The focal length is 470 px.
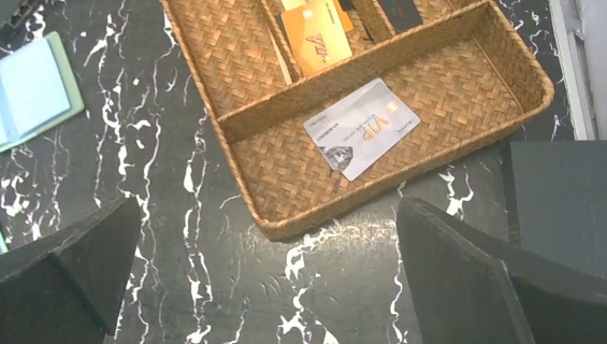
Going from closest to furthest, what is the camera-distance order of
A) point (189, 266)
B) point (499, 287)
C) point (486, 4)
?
point (499, 287) → point (486, 4) → point (189, 266)

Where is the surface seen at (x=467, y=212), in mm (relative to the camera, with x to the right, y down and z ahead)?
(139, 34, 407)

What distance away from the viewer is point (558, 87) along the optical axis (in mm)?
427

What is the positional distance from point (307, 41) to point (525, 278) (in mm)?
401

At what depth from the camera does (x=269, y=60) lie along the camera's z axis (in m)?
0.456

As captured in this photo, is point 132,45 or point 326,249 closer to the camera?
point 326,249

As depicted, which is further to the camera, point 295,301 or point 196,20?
point 196,20

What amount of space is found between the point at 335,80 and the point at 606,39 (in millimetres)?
242

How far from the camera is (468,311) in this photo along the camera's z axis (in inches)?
3.91

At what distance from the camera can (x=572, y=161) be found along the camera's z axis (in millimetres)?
384

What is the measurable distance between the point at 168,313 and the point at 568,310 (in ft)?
1.287

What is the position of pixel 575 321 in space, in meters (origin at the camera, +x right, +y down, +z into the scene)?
(0.036, 0.020, 0.065)

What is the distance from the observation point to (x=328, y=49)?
1.471ft

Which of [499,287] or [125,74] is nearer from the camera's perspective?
[499,287]

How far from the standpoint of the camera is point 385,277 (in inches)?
15.81

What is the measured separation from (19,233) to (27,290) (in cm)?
42.9

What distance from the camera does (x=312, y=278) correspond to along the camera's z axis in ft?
1.334

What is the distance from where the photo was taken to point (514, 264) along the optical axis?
89 millimetres

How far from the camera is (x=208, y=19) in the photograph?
473 mm

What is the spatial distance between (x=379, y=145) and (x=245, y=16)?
0.193 metres

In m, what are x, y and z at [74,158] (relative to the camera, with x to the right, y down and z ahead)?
(-0.230, -0.013, 0.452)

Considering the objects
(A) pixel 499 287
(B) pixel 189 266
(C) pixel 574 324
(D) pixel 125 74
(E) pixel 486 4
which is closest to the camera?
(C) pixel 574 324

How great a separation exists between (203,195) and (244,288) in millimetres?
93
